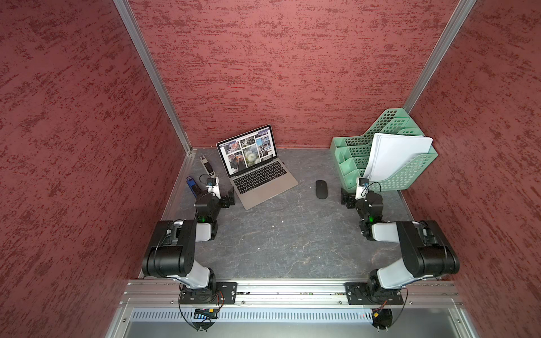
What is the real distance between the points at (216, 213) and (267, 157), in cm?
45.7
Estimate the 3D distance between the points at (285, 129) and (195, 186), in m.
0.574
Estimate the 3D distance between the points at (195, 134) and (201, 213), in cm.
63.4
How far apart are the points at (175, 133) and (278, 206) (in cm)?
70.6
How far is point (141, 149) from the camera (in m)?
0.842
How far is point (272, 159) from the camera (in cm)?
116.4
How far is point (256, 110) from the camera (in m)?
1.060
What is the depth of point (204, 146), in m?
1.267
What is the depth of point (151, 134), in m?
0.910
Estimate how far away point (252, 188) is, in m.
1.042
